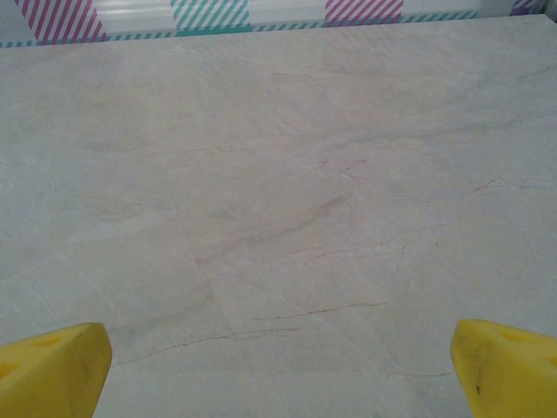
Point (540, 150) lies at roughly 227 millimeters from the camera.
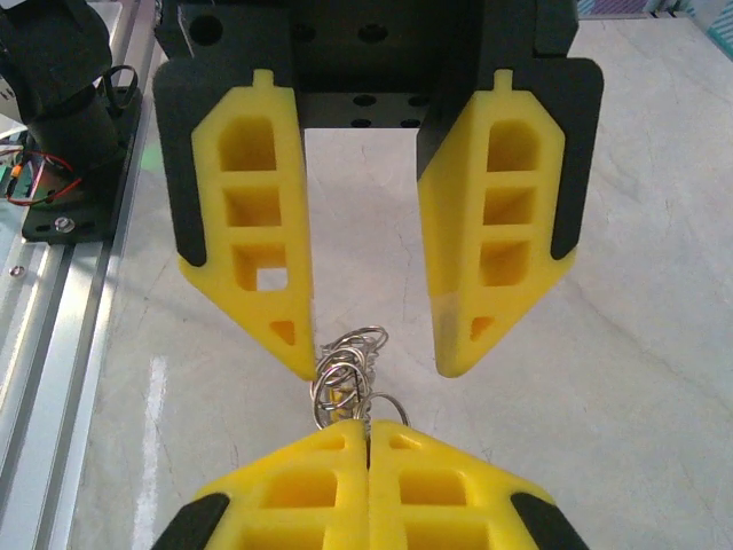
Point (417, 103) lies at roughly 128 millimeters from the camera.
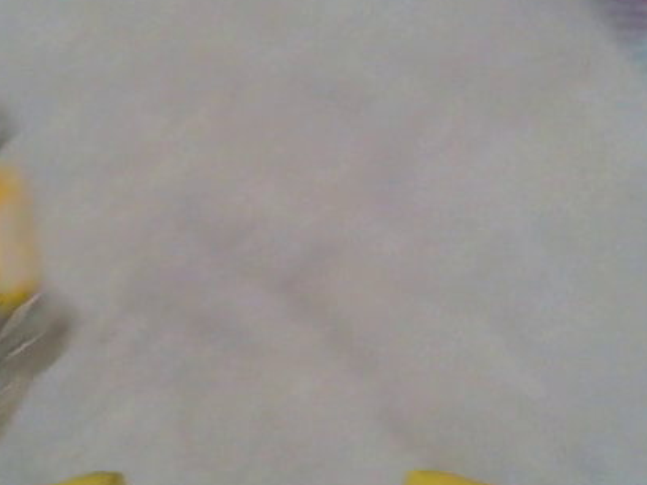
Point (484, 35) lies at roughly 392 millimeters from the camera.
